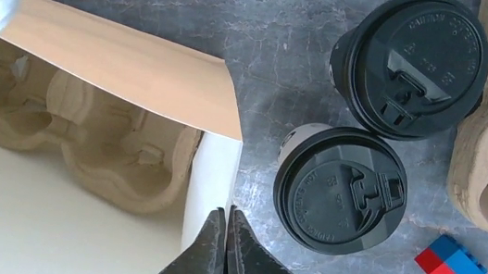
Exercise: find the lateral displacement from the fingertips to the cardboard carrier at pixel (41, 160). Roughly is fine. -> 14 centimetres left, more or less.
